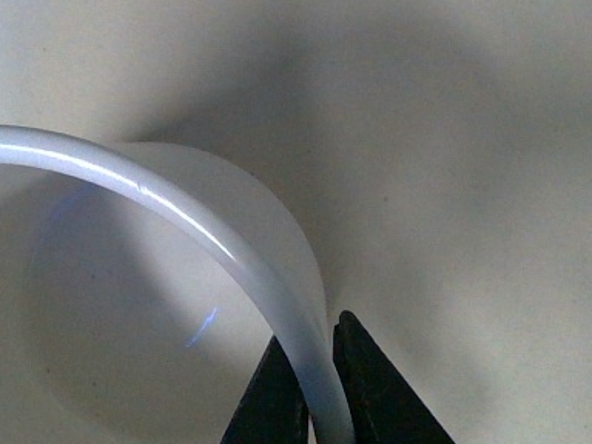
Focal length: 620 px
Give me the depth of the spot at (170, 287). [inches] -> about 6.5 inches
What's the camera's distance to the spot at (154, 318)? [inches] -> about 6.5 inches
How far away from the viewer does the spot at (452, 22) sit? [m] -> about 0.168 metres
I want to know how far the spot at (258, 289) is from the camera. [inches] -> about 2.9 inches
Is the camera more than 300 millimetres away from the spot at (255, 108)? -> no
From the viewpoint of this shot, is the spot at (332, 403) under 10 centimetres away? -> yes
